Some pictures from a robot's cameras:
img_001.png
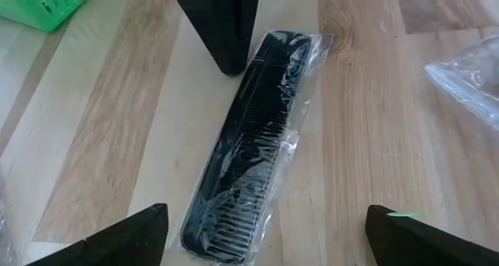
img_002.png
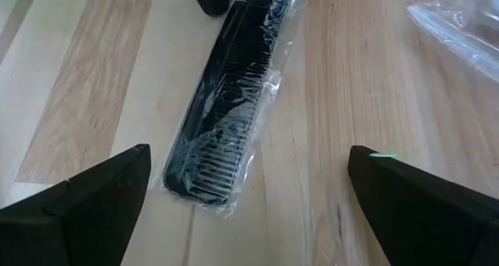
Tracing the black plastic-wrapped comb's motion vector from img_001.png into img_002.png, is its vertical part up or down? Up.
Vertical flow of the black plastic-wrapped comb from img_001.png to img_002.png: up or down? Up.
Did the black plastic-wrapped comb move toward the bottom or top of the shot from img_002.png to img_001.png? Bottom.
